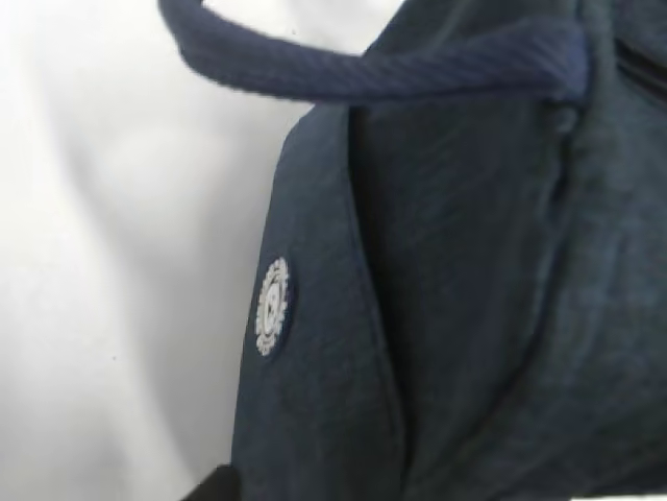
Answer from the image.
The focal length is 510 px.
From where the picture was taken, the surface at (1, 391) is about 0.182 metres away.
